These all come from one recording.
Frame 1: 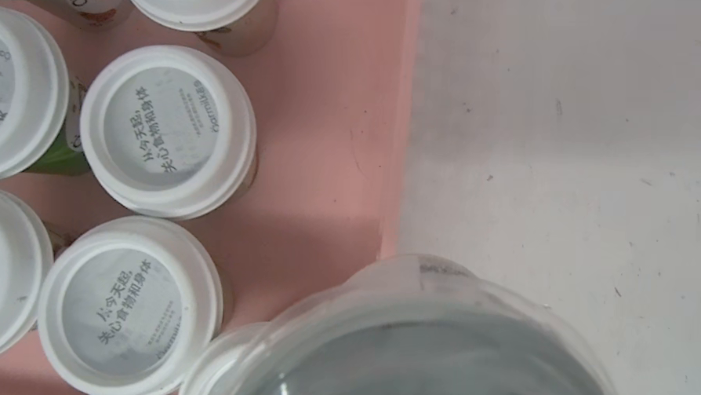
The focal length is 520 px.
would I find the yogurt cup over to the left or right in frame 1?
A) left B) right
A
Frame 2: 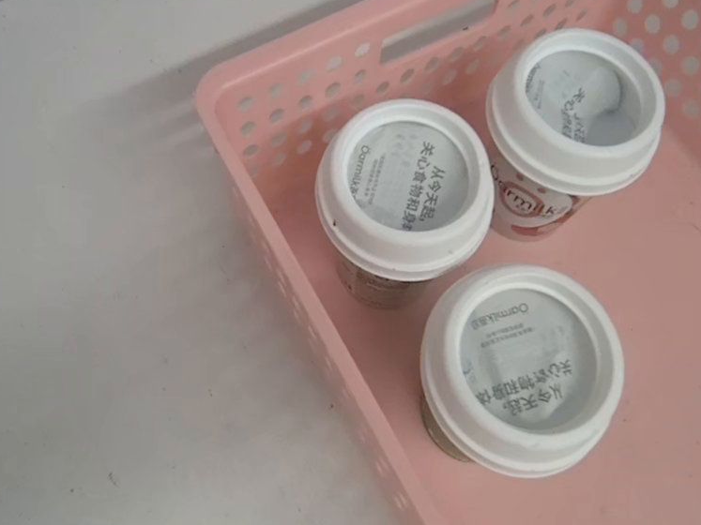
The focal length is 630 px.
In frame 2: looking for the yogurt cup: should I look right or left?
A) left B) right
B
